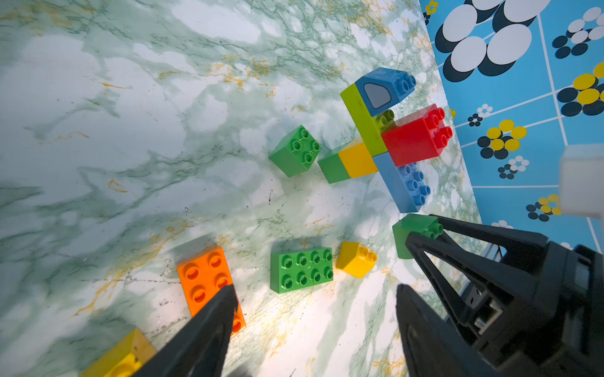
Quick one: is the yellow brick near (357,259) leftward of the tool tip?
no
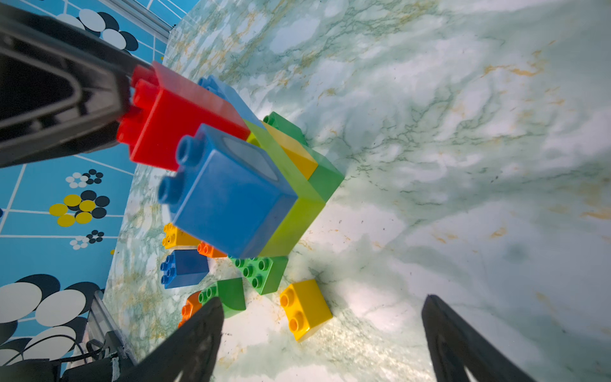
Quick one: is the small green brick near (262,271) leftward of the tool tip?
yes
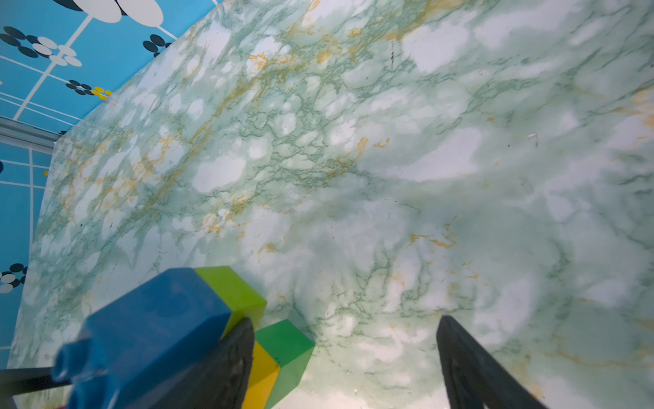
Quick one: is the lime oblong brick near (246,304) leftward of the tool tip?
yes
